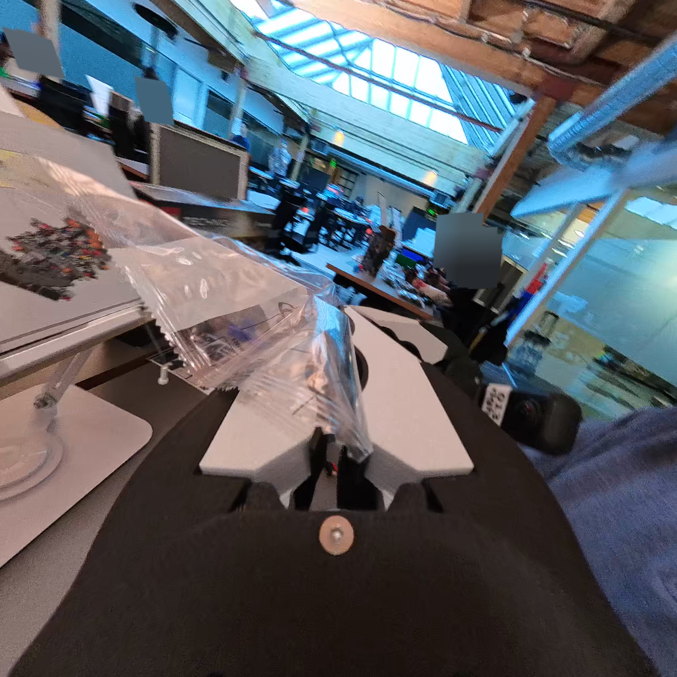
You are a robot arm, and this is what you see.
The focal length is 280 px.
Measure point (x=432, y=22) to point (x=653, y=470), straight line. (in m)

4.619 meters.

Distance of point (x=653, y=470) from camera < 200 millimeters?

No.

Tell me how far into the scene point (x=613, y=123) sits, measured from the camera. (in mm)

3129 millimeters.

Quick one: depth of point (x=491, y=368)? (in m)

3.764 meters.

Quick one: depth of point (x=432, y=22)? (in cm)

311.0 centimeters.

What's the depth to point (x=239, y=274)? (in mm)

93 millimeters.

